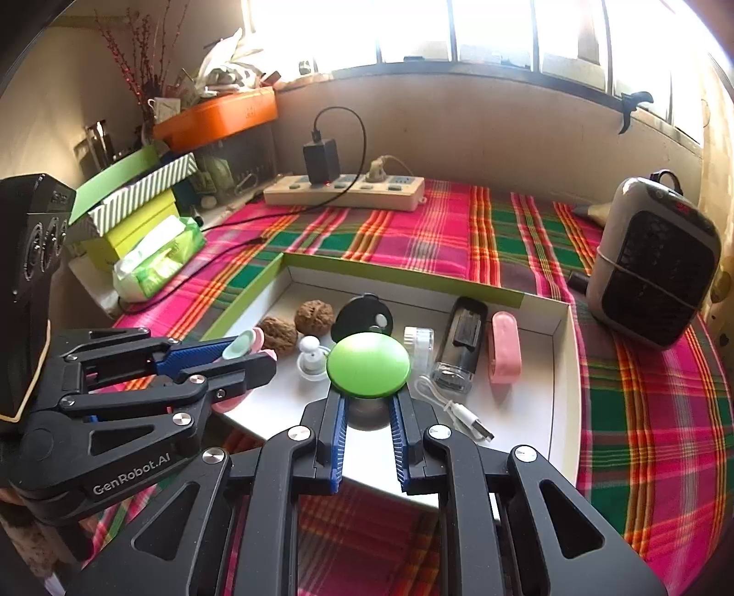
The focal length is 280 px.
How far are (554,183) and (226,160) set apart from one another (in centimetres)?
59.5

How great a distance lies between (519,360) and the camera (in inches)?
5.92

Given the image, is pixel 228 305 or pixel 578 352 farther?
pixel 228 305

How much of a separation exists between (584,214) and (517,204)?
11.3 cm

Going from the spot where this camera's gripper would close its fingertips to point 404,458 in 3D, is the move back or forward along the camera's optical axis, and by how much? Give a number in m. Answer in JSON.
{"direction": "back", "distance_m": 0.057}

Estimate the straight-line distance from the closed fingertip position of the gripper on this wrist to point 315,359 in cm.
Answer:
5.4

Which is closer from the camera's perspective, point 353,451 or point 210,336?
point 353,451

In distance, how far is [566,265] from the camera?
0.818 feet

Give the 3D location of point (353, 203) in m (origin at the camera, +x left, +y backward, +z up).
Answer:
(0.017, -0.375, 0.144)

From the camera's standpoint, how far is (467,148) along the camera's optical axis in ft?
1.324

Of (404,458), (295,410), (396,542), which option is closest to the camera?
(404,458)

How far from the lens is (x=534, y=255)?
265mm

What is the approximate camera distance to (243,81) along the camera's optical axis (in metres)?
0.339

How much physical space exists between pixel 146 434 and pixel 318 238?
286 millimetres

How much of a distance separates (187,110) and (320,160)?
282mm

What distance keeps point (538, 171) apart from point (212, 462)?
0.529 meters

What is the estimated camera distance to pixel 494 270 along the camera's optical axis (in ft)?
0.817

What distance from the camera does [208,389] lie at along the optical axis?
0.104 meters

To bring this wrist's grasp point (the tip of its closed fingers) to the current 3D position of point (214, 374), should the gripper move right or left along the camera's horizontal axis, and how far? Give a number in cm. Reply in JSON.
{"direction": "left", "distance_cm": 7.0}

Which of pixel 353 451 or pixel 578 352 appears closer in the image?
pixel 353 451

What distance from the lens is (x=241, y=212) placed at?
43.3 cm

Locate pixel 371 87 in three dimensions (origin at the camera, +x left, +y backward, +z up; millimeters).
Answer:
(-12, -396, 396)

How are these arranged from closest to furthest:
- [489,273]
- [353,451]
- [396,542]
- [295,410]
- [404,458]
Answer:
1. [404,458]
2. [396,542]
3. [353,451]
4. [295,410]
5. [489,273]

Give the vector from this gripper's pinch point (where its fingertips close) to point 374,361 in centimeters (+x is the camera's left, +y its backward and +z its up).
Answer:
(-0.2, 2.2, 1.6)

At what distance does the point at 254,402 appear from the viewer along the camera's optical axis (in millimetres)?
175

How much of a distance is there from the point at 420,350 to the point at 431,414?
0.076m

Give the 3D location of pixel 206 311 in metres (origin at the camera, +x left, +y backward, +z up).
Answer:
(0.158, -0.251, -0.004)
